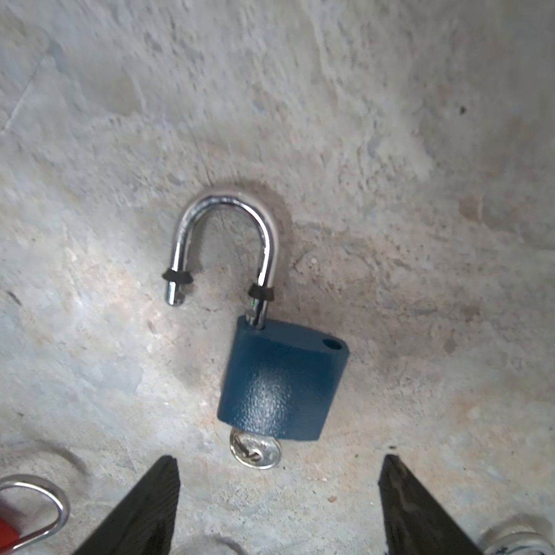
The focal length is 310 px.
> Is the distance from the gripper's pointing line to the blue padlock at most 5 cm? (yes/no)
yes
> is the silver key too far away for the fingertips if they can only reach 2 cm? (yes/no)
yes
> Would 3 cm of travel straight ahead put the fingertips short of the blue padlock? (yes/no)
no
